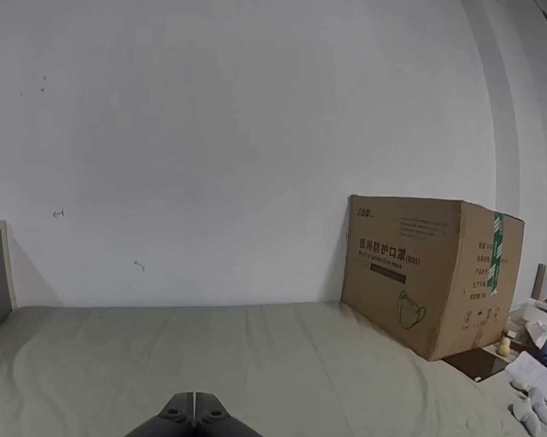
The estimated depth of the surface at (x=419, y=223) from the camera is 0.917 metres.
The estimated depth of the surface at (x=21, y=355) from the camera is 0.494 metres.
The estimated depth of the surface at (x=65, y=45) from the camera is 0.866 metres.
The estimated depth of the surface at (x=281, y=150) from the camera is 1.205 metres.
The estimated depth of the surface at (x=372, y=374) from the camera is 0.678 metres.
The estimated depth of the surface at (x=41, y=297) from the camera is 0.872 metres.
